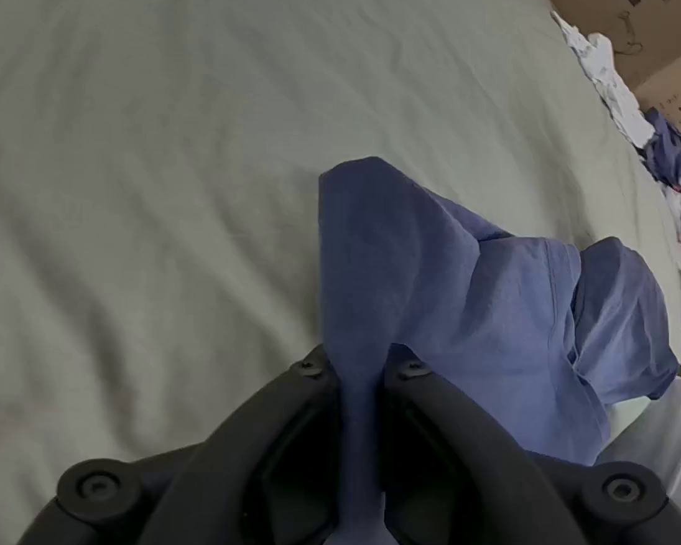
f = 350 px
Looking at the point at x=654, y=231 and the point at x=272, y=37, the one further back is the point at x=654, y=231.
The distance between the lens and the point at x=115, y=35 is 15.1 centimetres.
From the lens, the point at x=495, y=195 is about 26.5 centimetres away.
